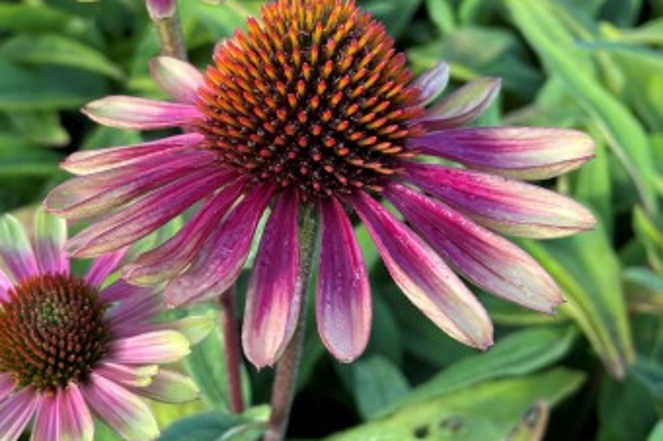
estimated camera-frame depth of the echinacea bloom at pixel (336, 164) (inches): 9.7
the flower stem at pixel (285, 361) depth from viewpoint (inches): 10.4
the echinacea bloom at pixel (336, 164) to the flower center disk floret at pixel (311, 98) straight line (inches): 0.4
